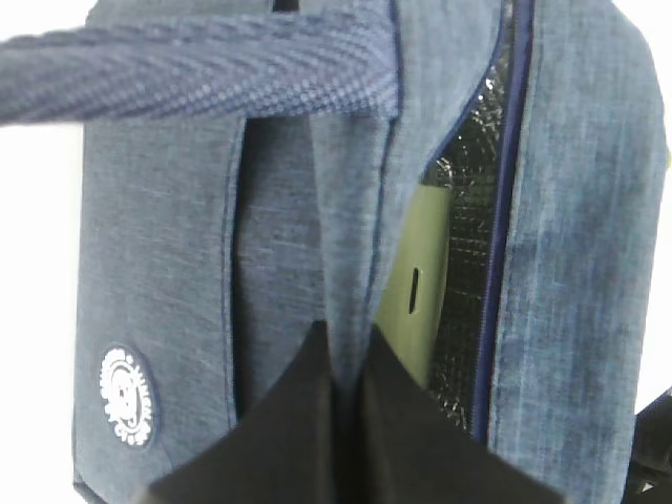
farther from camera: the surface at column 506, row 469 than the surface at column 47, row 404?
=> No.
How far from the camera would you say the surface at column 419, row 443 is? (Unit: inches) Just the number.
=> 2.8
Which of the surface at column 381, row 480 or the surface at column 9, row 270 is the shorter distance from the camera?
=> surface at column 381, row 480
What's the spatial distance between the surface at column 303, row 395 and the surface at column 419, row 443? (Unit: inches) Just the number.
=> 0.8
Give the depth of the surface at column 386, row 477 relative to the camera. (Unit: inches) Just the number.
=> 2.4
What depth would a depth sensor at the camera report for the surface at column 303, row 395? (Unit: inches) Just the number.
=> 3.3
